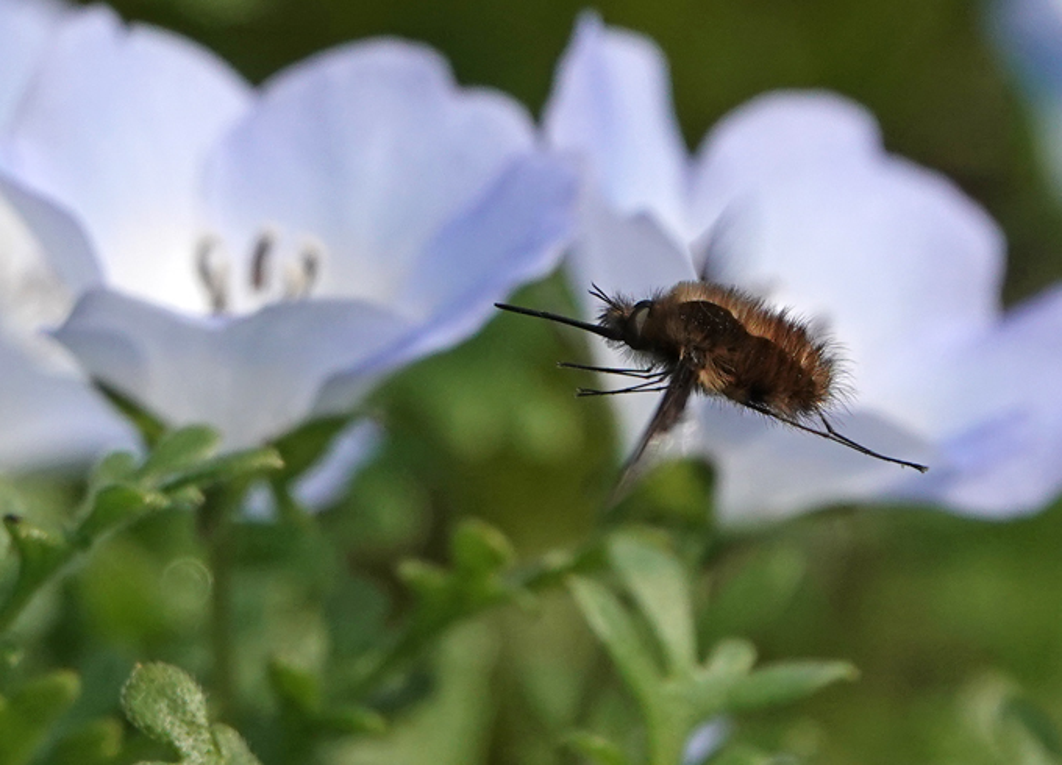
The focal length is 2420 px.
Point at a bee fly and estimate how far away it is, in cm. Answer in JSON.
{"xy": [717, 359], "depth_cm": 8.6}
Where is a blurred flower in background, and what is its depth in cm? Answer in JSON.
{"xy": [826, 269], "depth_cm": 12.3}
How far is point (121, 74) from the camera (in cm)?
10.8
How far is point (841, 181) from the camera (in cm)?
12.1
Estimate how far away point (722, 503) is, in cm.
11.0
